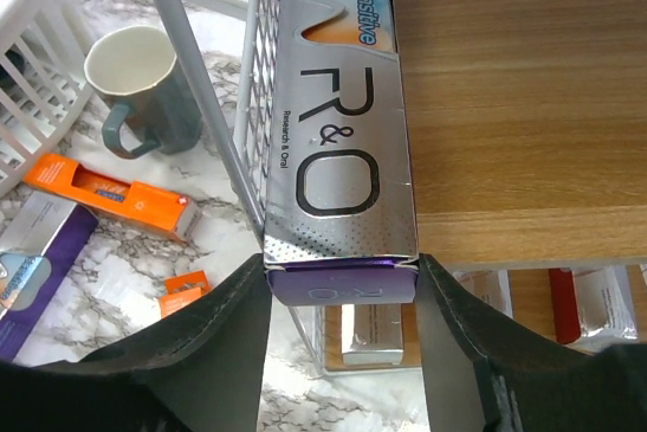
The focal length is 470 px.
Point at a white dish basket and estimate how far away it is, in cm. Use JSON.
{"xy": [53, 32], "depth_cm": 43.5}
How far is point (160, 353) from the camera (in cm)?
7.5
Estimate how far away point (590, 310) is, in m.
0.362
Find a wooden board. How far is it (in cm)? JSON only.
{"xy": [570, 76], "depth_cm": 21.8}
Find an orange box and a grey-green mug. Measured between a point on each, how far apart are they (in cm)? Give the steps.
Orange box: at (163, 212), depth ≈ 42.1 cm
Grey-green mug: at (131, 68), depth ≈ 43.3 cm
Difference across the image ≈ 14.0 cm
Depth difference = 43.3 − 42.1 = 1.2 cm
Distance = √(difference across the image² + depth difference²) = √(14.0² + 1.2²) = 14.1 cm
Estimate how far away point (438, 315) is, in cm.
9.7
